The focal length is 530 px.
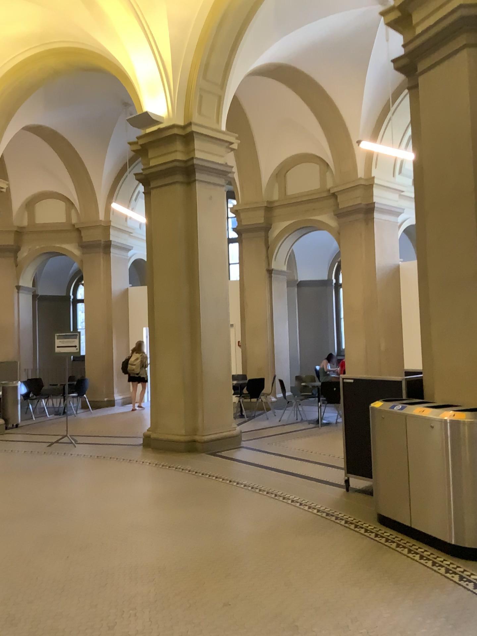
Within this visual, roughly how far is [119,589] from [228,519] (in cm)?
137

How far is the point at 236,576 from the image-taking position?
3484mm

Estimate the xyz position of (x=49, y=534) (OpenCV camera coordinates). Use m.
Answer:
(-1.52, 1.80, 4.29)

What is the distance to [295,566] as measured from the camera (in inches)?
142

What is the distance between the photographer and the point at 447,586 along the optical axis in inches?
129

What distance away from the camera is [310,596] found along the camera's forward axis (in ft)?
10.5

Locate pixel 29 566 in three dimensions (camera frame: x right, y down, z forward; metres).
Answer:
(-1.45, 1.79, 3.71)

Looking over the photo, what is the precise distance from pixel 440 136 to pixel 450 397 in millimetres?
2241

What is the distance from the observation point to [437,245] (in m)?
4.64

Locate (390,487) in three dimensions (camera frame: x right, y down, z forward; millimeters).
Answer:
(1212, 1397, 4211)

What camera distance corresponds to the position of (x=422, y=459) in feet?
12.8

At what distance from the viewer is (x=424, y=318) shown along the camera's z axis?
15.7ft

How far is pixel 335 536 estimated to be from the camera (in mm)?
4086

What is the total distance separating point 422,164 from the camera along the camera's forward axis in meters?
4.71
